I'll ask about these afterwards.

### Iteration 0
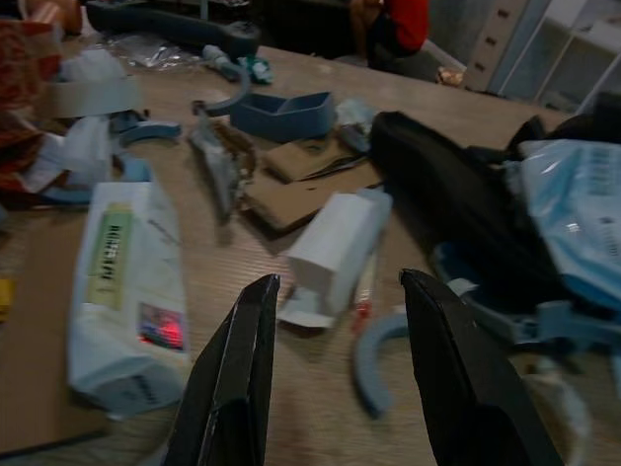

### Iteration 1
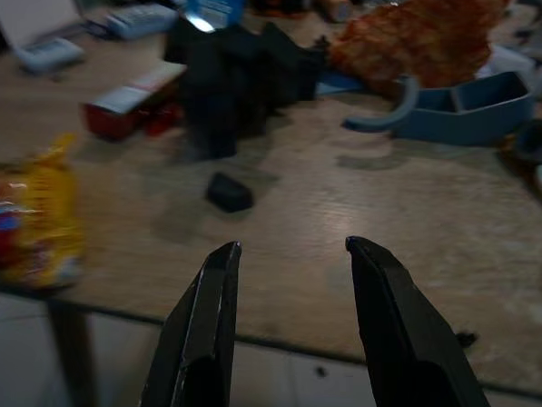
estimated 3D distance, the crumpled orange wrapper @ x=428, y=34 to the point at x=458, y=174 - 138 mm.
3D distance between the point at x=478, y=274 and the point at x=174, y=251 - 186 mm.
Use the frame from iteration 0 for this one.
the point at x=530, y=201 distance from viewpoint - 259 mm.
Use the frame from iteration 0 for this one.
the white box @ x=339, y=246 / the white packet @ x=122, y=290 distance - 116 mm.
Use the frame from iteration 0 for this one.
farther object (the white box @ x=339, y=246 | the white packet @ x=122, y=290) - The white box.
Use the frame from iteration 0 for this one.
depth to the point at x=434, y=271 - 269 mm.
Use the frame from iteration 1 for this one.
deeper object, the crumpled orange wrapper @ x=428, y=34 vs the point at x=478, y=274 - The crumpled orange wrapper @ x=428, y=34.
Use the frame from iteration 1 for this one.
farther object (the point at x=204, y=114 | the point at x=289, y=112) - The point at x=289, y=112.
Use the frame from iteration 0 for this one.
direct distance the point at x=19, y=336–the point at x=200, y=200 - 136 mm.
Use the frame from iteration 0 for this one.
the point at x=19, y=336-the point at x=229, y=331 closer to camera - The point at x=229, y=331.
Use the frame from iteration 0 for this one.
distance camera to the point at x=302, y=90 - 474 mm.
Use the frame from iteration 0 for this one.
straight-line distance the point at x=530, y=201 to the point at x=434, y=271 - 75 mm.
